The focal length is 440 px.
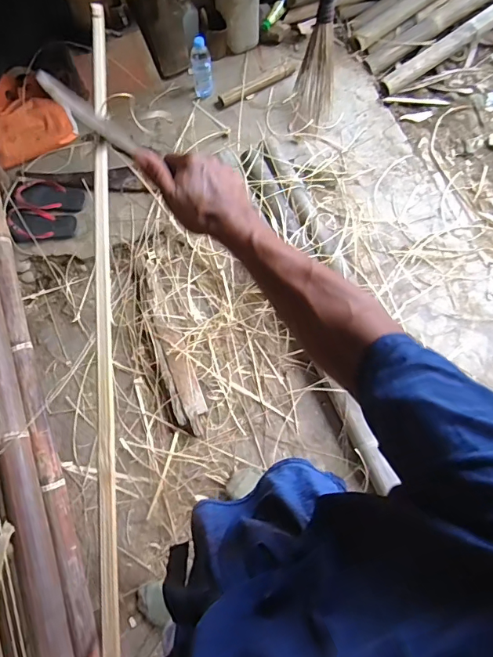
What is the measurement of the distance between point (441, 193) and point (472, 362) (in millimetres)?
574

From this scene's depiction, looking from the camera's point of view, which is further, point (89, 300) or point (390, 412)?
point (89, 300)

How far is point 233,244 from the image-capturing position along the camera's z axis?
461mm

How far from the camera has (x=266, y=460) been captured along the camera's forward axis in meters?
1.268

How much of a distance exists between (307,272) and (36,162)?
4.203 feet

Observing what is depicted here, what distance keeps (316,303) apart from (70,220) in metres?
1.191

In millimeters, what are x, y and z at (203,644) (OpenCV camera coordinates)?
(-33, 240, 361)

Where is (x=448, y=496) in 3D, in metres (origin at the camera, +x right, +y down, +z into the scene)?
(0.123, 0.101, 0.278)

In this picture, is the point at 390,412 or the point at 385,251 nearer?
the point at 390,412

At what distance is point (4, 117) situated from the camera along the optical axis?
133.8cm

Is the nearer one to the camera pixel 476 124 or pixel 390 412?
pixel 390 412

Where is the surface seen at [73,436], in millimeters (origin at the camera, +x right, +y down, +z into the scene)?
(-488, 301, 1290)

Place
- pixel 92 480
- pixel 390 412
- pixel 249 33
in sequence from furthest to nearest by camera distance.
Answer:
pixel 249 33
pixel 92 480
pixel 390 412

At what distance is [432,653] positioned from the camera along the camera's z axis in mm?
224

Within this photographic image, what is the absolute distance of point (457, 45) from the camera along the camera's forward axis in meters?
1.542

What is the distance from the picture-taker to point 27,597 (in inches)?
36.75

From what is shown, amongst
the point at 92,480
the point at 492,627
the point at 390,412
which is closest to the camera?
the point at 492,627

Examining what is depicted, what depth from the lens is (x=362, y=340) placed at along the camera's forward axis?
391 millimetres

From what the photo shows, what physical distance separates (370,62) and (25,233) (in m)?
1.333

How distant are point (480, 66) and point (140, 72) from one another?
4.118 ft

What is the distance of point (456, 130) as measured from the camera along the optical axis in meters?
1.546

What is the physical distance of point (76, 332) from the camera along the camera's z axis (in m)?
1.349

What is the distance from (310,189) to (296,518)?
3.766 feet
